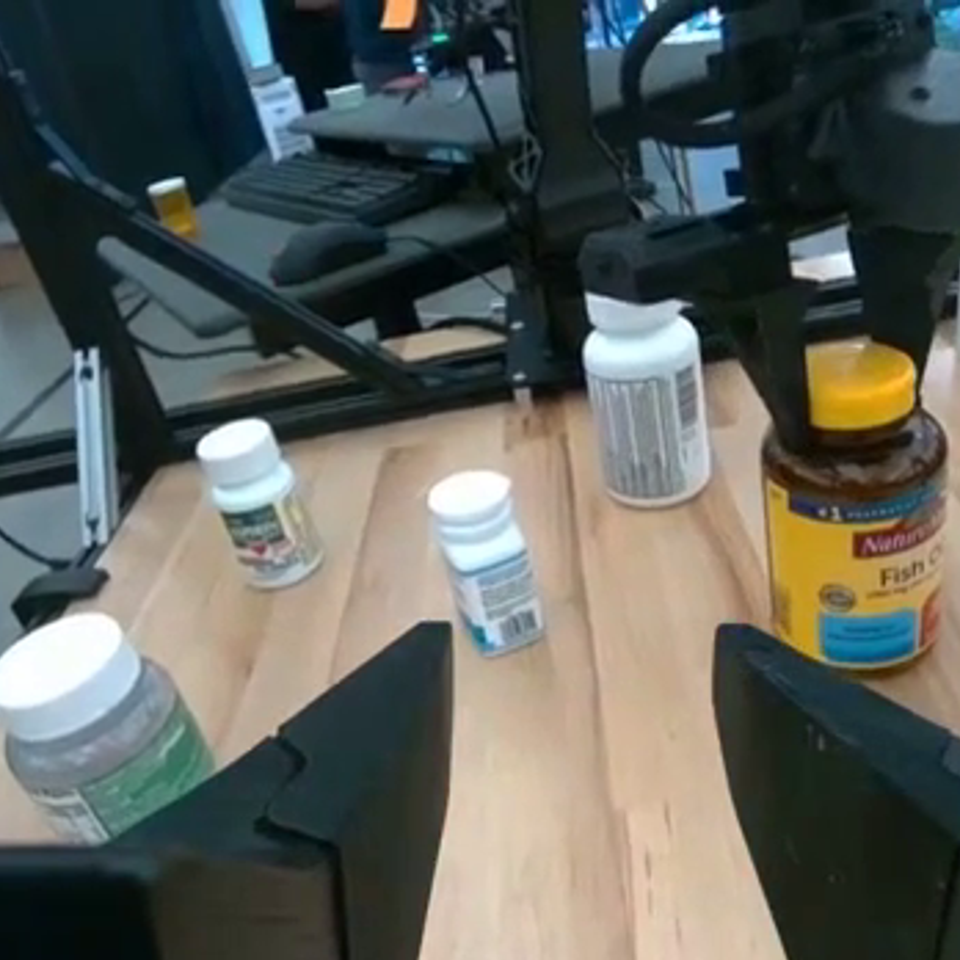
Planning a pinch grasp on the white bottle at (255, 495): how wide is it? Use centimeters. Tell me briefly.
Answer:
The white bottle at (255, 495) measures 4.4 centimeters across.
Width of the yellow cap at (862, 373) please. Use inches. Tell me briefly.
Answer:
Edge to edge, the yellow cap at (862, 373) spans 1.5 inches.
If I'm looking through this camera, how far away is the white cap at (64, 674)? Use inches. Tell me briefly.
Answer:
The white cap at (64, 674) sits 12.3 inches from the camera.
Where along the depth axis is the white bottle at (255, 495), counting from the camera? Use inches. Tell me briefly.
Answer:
The white bottle at (255, 495) sits 20.1 inches from the camera.
